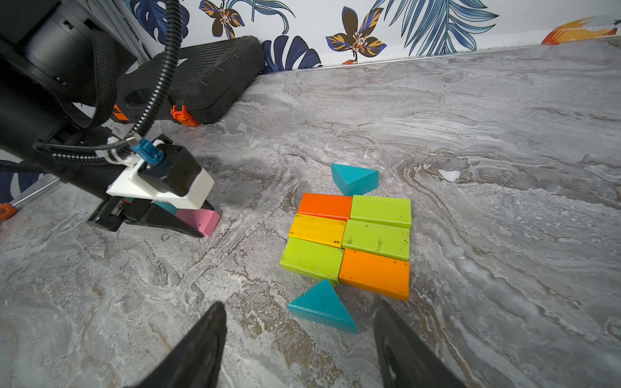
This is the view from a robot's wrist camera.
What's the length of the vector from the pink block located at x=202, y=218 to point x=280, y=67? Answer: That's roughly 50.5 centimetres.
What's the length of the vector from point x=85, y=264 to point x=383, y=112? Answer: That's roughly 49.1 centimetres.
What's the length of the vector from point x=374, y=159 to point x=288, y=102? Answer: That's roughly 24.7 centimetres.
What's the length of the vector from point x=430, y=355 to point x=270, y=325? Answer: That's roughly 16.9 centimetres.
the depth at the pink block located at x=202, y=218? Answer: It's roughly 28.3 centimetres from the lens.
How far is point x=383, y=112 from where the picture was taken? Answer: It's roughly 36.8 centimetres from the lens.
